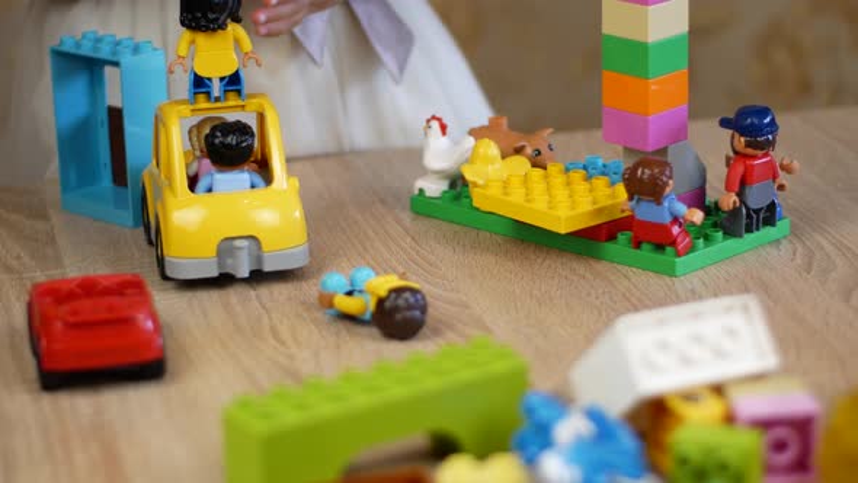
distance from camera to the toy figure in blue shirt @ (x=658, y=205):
1.19 m
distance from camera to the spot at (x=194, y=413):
1.05 m
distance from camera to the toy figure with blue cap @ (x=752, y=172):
1.22 m
